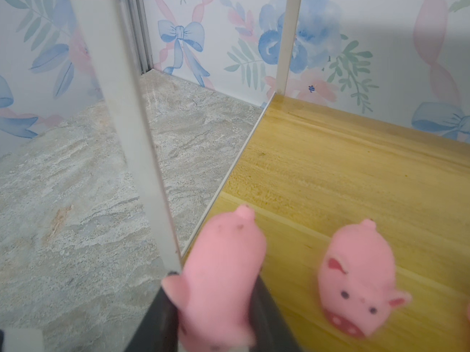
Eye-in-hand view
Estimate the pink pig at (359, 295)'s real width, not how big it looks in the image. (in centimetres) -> 3.6 centimeters.
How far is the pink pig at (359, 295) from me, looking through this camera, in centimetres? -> 10.4 centimeters.
